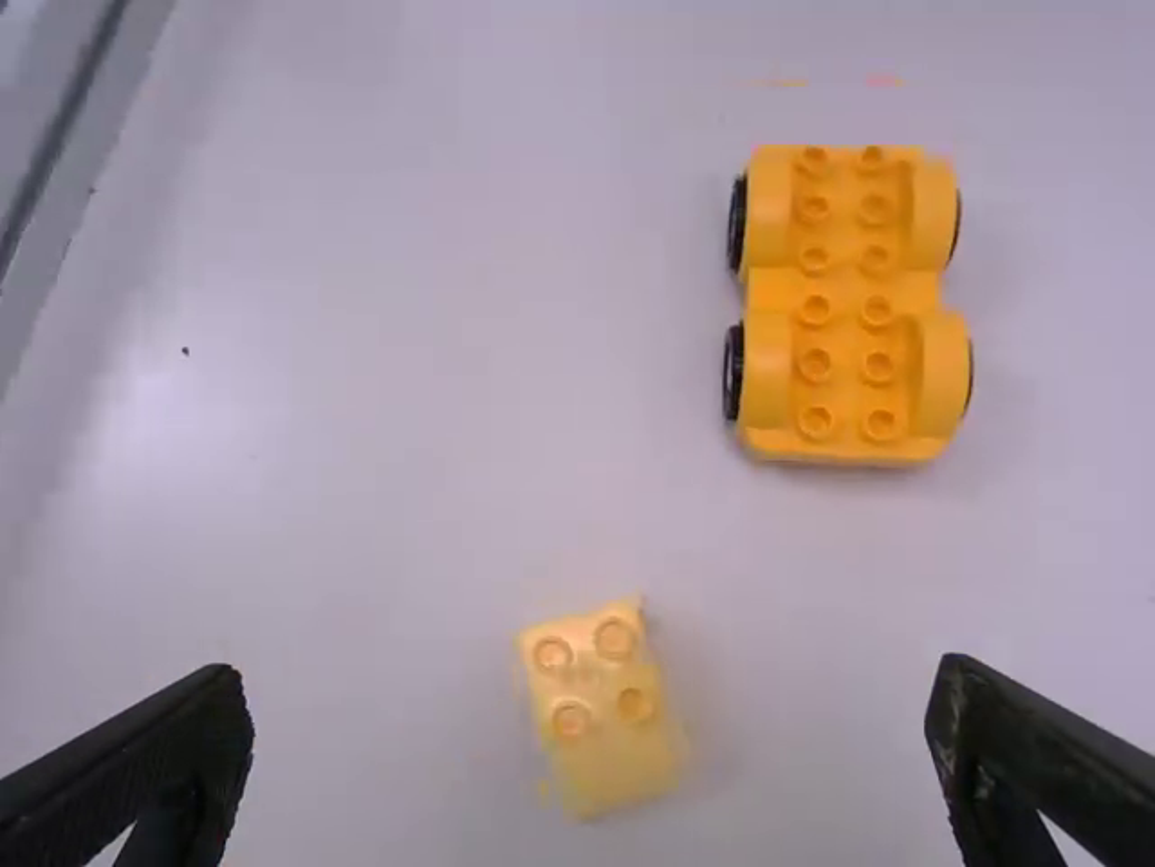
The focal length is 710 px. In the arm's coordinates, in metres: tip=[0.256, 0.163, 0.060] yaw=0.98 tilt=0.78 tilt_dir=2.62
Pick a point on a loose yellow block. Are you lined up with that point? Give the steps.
Loose yellow block: at (603, 705)
Spot straight below the gripper: (609, 693)
Offset right in the picture ≈ -0.001 m
Offset up in the picture ≈ -0.002 m
Picture right, in the arm's axes = (cos(yaw), sin(yaw)) = (cos(0.98), sin(0.98)) = (0.557, 0.830)
Picture up, in the arm's axes = (-sin(yaw), cos(yaw)) = (-0.830, 0.557)
Move = offset right * picture right + offset up * picture up = -0.001 * (0.557, 0.830) + (-0.002) * (-0.830, 0.557) = (0.001, -0.002) m
New position = tip + move = (0.256, 0.163) + (0.001, -0.002) = (0.257, 0.161) m
Length of the move = sqrt(0.001^2 + (-0.002)^2) = 0.002 m
Lined up (within 0.02 m)? 0.002 < 0.02, so yes
